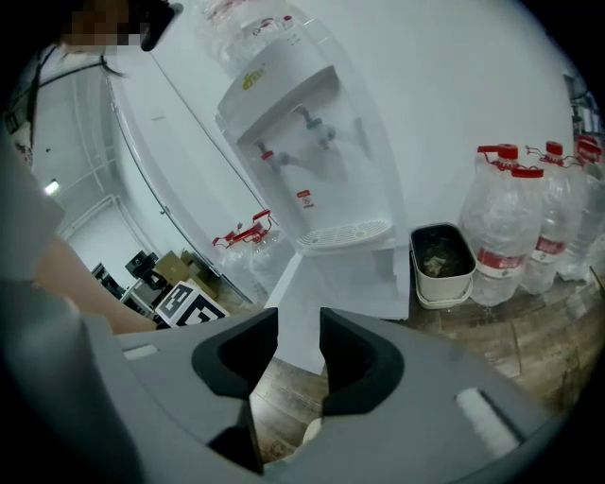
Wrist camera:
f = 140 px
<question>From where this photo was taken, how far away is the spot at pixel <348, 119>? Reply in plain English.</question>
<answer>18.6 centimeters, roughly.</answer>
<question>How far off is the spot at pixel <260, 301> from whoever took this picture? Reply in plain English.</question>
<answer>About 92.9 centimeters from the camera.</answer>
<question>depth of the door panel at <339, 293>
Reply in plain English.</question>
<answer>Somewhere near 57.3 centimeters.</answer>
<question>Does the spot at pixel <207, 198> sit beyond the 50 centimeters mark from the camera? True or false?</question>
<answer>True.</answer>
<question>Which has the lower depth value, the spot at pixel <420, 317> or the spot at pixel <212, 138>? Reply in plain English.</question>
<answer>The spot at pixel <420, 317>, it seems.</answer>
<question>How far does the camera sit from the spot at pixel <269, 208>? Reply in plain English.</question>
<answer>About 36.2 centimeters.</answer>
